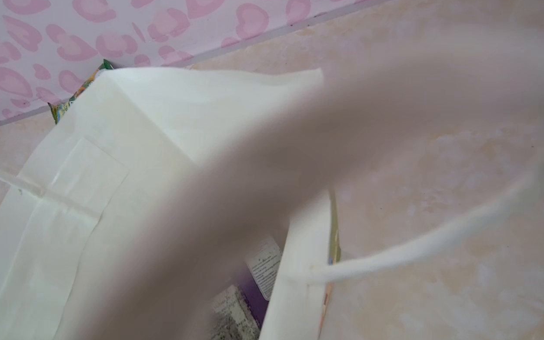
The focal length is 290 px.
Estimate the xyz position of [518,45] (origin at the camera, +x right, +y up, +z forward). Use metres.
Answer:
(0.289, 0.136, 0.413)

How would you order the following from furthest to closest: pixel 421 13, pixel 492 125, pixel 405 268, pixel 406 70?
pixel 421 13 → pixel 406 70 → pixel 492 125 → pixel 405 268

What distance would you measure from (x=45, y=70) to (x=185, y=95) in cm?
55.6

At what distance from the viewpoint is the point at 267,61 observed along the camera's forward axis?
1.595 feet

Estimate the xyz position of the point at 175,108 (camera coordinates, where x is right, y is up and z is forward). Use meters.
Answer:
(-0.058, 0.033, 0.168)

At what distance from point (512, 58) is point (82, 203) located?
489mm

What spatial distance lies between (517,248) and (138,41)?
59.2 cm

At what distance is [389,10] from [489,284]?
364 millimetres

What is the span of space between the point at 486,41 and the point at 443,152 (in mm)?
157

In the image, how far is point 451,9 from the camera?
17.93 inches

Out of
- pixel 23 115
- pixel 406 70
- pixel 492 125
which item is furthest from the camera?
pixel 23 115

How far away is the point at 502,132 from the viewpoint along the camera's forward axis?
369mm

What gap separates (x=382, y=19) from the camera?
473mm

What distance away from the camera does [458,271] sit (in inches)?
12.41

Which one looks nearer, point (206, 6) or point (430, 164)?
point (430, 164)

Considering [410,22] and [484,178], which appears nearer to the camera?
[484,178]

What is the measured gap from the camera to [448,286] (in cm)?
31.1

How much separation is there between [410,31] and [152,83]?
40.8 centimetres

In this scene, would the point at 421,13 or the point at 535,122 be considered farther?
the point at 421,13

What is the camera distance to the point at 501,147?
36.2 cm

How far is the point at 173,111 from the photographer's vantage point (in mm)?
170

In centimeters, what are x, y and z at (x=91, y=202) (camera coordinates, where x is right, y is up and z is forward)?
(-11.8, -2.0, 17.4)

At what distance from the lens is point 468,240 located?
12.84 inches
